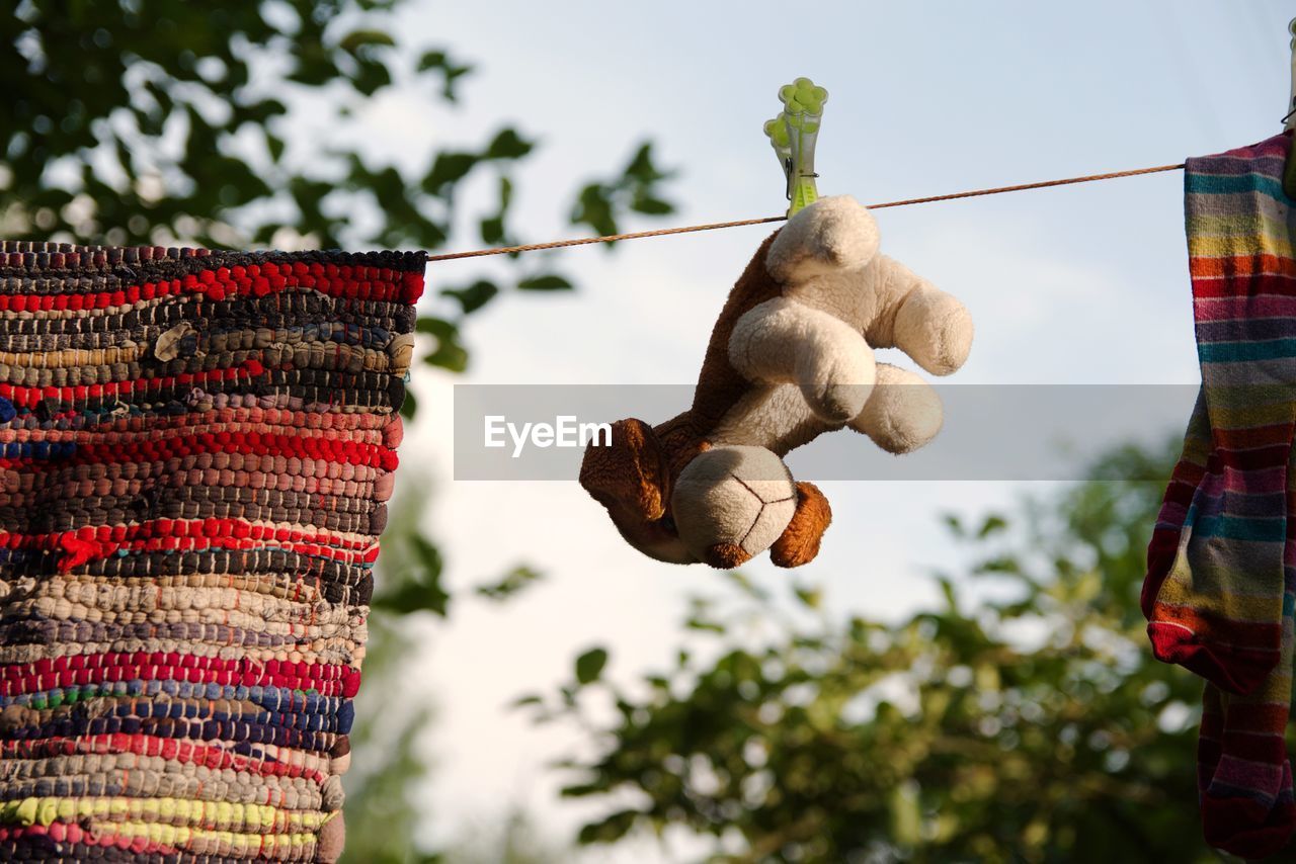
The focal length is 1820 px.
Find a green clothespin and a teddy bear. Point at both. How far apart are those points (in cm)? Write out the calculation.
Green clothespin: pixel (797, 139), depth ≈ 80.1 cm
Teddy bear: pixel (782, 394), depth ≈ 78.4 cm
Offset across the image ≈ 11.3 cm
Depth offset = 80.1 − 78.4 = 1.7 cm
Straight-line distance = √(offset across the image² + depth offset²) = √(11.3² + 1.7²) = 11.4 cm
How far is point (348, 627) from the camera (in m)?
0.761
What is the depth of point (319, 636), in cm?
75.3
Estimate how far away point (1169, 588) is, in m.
0.761
